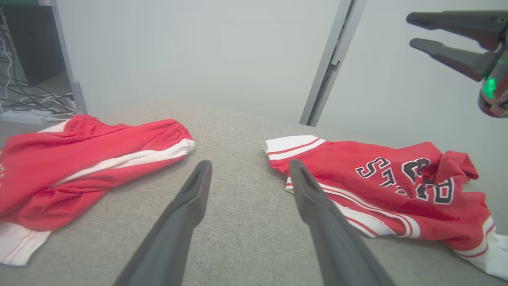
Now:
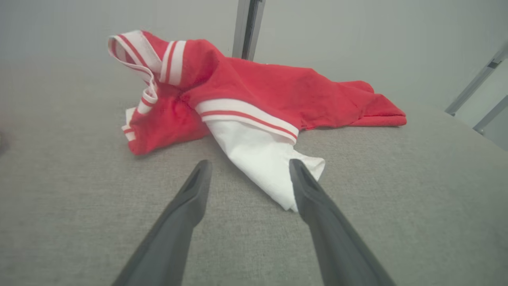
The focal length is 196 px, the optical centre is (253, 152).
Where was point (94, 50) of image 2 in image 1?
[204, 95]
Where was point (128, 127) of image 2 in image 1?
[269, 151]
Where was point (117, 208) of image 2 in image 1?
[263, 196]
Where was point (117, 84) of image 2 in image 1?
[241, 123]
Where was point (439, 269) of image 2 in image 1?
out of view
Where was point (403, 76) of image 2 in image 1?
[469, 142]
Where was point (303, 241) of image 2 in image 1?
[379, 244]
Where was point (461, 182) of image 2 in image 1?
out of view
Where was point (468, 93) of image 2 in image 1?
out of view
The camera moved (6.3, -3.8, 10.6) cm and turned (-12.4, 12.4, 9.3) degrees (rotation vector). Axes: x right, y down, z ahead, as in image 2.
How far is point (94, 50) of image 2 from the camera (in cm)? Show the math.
Match in image 1: (204, 95)
Lens distortion: too large to triangulate
Estimated depth: about 53.5 cm
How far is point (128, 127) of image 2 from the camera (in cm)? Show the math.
Match in image 1: (269, 151)
Lens distortion: small
Without the rotation = (269, 151) rotated by (12.4, -12.4, -9.3) degrees = (222, 109)
Disparity in x = 222 - 128 = 94 px
Pixels from centre = 222 - 253 = -31 px
Depth = (focal length * move right - pixels from centre * move ahead) / disparity = (196 * 6.3 - (-31) * 10.6) / 94 = (1234.8 - (-328.6)) / 94 = 1563.4 / 94 = 16.6 cm
